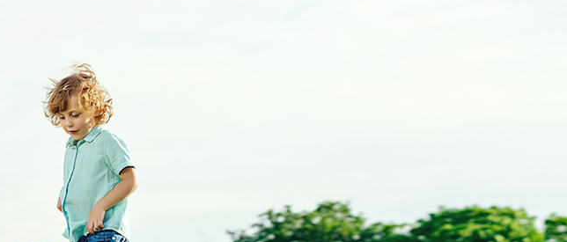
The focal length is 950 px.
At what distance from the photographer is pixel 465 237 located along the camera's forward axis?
39.4 feet

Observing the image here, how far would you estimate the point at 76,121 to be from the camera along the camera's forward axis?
5.78 metres

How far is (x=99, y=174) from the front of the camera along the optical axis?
5727mm

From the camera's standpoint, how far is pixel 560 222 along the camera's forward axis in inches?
486

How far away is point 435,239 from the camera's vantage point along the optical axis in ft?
39.6

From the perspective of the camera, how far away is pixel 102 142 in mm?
5762

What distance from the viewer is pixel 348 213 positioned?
473 inches
